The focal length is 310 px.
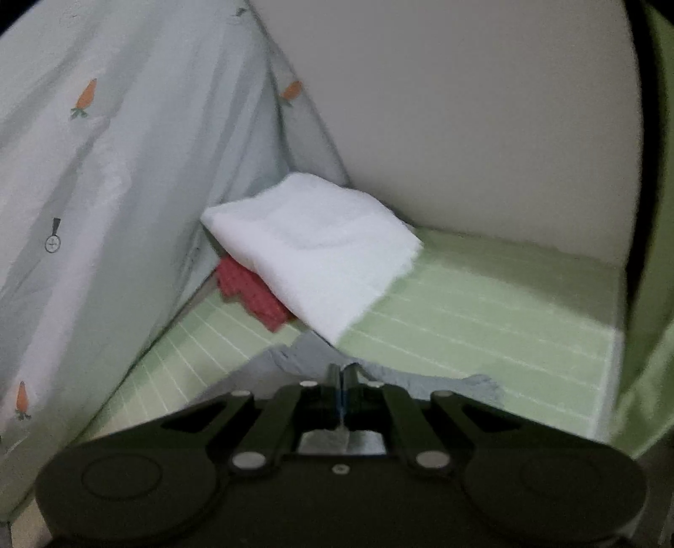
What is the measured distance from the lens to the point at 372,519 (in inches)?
1.57

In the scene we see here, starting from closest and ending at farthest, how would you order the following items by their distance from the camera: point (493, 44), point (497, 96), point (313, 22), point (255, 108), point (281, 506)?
point (281, 506) < point (493, 44) < point (497, 96) < point (313, 22) < point (255, 108)

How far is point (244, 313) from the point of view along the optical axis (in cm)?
52.2

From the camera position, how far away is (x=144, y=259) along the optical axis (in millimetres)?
435

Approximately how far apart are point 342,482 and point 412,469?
0.52 inches

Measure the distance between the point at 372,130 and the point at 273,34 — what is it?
265mm

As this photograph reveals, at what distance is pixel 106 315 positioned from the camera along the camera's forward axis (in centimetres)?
39.5

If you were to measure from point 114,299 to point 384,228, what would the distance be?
437 mm

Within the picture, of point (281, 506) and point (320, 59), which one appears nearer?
point (281, 506)

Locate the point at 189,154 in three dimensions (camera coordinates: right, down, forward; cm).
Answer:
(-25.7, -22.6, 43.9)

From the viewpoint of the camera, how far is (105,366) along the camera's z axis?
410 millimetres

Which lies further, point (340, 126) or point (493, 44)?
point (340, 126)

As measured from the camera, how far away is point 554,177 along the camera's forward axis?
12.95 inches

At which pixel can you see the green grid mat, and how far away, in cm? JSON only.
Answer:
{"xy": [484, 333], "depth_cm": 34.2}

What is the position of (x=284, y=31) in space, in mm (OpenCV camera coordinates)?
(-105, -445, 397)

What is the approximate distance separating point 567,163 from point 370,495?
16.78 inches

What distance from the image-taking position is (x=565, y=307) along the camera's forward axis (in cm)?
32.4

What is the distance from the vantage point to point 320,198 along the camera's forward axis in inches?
20.46

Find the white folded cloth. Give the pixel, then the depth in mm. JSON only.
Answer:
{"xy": [311, 249], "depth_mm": 431}
